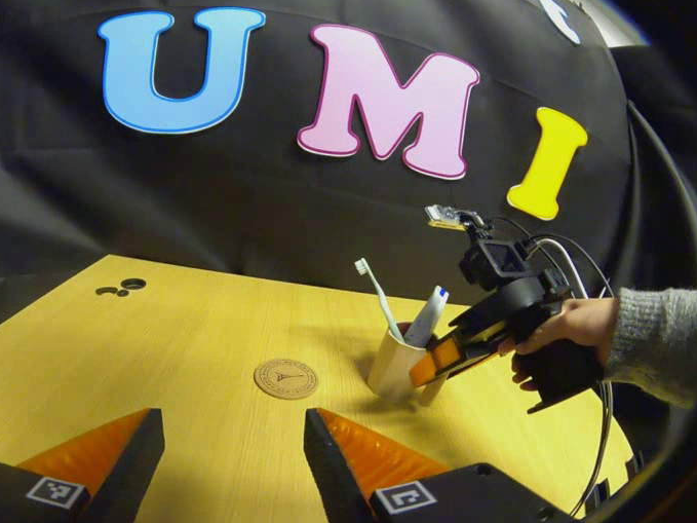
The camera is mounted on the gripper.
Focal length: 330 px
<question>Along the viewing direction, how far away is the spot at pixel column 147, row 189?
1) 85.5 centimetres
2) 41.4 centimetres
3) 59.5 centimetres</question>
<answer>3</answer>
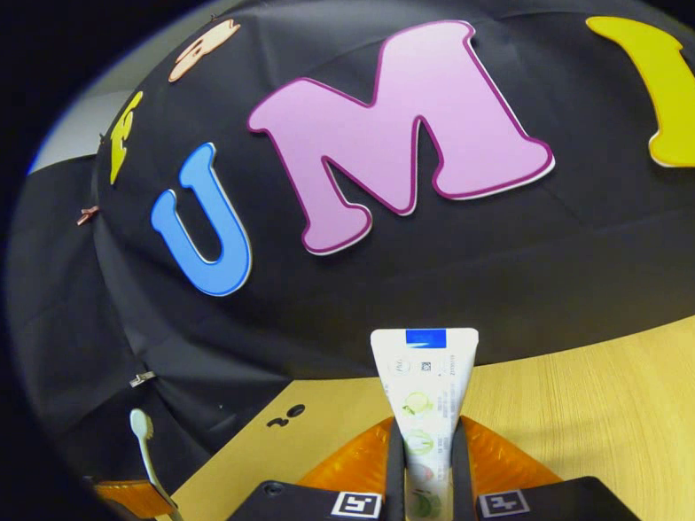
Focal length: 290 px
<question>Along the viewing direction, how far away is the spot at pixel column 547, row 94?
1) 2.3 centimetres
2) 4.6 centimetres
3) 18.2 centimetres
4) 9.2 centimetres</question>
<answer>3</answer>
